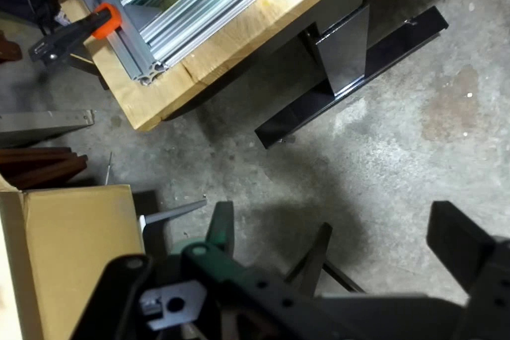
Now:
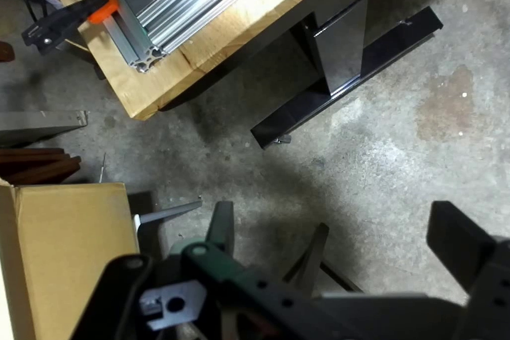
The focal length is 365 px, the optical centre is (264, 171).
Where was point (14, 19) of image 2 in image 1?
[21, 22]
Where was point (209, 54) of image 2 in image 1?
[211, 67]
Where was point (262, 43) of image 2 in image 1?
[263, 55]
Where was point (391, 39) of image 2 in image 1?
[395, 40]
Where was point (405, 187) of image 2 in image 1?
[409, 187]
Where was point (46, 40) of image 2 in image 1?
[52, 56]
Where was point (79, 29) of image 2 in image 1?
[84, 43]
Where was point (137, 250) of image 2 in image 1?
[142, 250]
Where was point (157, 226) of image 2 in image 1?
[162, 224]
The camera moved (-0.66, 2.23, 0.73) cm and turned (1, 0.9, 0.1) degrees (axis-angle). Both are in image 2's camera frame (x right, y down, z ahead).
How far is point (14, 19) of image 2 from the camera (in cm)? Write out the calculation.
Match in image 1: (21, 22)
Lens distortion: small
Corrected for the turn = (21, 22) rotated by (-1, -0.9, -0.1) degrees = (14, 28)
Parallax in y = 28 - 19 = 9 px, too small to triangulate
Estimated depth ≈ 154.6 cm
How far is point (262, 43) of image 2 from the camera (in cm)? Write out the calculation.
Match in image 1: (263, 55)
Lens distortion: small
Corrected for the turn = (263, 55) rotated by (-1, -0.9, -0.1) degrees = (257, 62)
Parallax in y = 62 - 43 = 19 px
Pixels from centre = 62 - 171 = -109 px
Depth = (focal length · move down - pixels from centre · move ahead) / parallax = (365 · 2.23 - (-109) · 0.73) / 19 = (813.95 - (-79.57)) / 19 = 893.52 / 19 = 47.0 cm
